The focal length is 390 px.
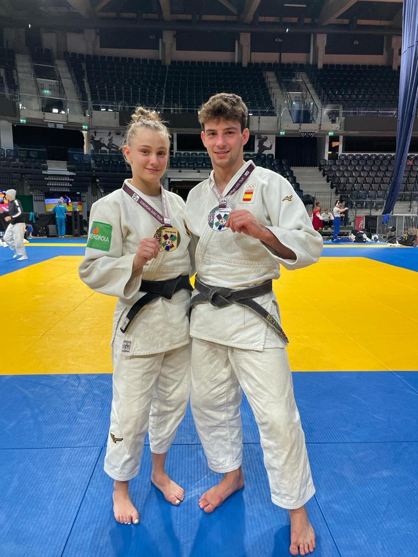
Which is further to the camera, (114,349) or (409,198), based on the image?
(409,198)

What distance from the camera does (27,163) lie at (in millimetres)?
16828

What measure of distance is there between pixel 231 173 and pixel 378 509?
65.8 inches

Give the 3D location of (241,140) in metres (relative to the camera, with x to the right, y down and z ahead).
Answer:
(0.14, -0.59, 1.67)

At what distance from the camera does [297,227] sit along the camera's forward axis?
152 cm

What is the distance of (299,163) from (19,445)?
22622mm

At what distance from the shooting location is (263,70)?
74.2 feet

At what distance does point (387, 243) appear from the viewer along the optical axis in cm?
1340

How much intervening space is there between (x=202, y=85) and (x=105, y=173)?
8.23m

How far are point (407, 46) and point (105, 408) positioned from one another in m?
10.1

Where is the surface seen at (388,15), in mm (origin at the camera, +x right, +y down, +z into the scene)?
(10285, -15054, 22172)

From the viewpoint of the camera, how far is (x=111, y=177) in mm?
17828

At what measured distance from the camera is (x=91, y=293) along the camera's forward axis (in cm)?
588

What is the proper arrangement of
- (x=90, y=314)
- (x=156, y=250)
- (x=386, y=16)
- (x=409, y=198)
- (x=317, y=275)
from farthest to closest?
1. (x=386, y=16)
2. (x=409, y=198)
3. (x=317, y=275)
4. (x=90, y=314)
5. (x=156, y=250)

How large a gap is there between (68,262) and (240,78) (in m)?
18.0

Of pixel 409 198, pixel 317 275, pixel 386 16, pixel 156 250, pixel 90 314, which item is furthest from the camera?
pixel 386 16

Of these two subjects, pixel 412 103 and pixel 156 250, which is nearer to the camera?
pixel 156 250

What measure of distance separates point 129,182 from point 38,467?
156cm

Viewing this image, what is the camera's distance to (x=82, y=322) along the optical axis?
14.5ft

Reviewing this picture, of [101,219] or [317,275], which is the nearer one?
[101,219]

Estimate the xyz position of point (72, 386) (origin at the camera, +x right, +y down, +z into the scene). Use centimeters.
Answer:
(-103, 82, 293)

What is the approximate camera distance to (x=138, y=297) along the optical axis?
1713mm

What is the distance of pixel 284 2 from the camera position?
2077cm
